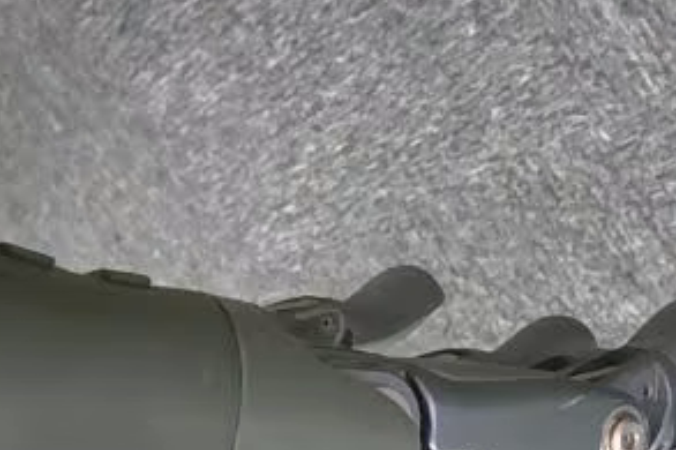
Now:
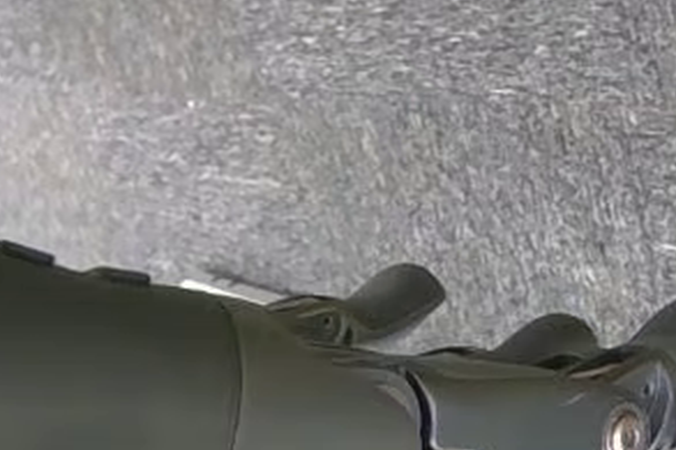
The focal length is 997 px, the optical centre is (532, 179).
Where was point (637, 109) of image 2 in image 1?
[605, 124]
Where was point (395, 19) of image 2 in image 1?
[356, 148]
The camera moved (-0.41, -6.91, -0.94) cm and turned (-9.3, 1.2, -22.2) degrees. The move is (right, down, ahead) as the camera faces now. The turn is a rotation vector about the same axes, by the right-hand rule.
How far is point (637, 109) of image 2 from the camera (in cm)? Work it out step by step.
Match in image 1: (605, 124)
Lens distortion: small
Corrected for the turn = (605, 124) rotated by (9.3, -1.2, 22.2) degrees = (633, -8)
Parallax in y = -8 - 109 = -117 px
Pixels from centre = -8 - 179 = -187 px
Depth = (focal length * move down - pixels from centre * move ahead) / parallax = (997 * (-6.91) - (-187) * (-0.94)) / (-117) = (-6889.27 - 175.78) / (-117) = -7065.05 / (-117) = 60.4 cm
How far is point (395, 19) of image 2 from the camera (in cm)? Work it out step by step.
Match in image 1: (356, 148)
Lens distortion: small
Corrected for the turn = (356, 148) rotated by (9.3, -1.2, 22.2) degrees = (387, -83)
Parallax in y = -83 - 19 = -102 px
Pixels from centre = -83 - 179 = -262 px
Depth = (focal length * move down - pixels from centre * move ahead) / parallax = (997 * (-6.91) - (-262) * (-0.94)) / (-102) = (-6889.27 - 246.28) / (-102) = -7135.55 / (-102) = 70.0 cm
